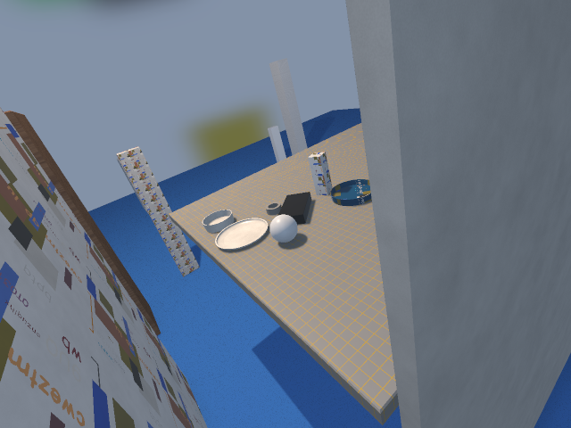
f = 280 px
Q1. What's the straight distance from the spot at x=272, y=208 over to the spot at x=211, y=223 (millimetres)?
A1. 207

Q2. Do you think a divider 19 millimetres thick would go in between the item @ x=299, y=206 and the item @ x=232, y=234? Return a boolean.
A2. true

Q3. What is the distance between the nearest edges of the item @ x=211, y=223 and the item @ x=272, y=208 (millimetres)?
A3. 104

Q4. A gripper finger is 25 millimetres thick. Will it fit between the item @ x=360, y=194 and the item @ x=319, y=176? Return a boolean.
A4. false

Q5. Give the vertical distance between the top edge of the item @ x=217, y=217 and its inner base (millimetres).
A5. 22

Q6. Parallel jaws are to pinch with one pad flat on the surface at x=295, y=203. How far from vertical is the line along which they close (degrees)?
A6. 0

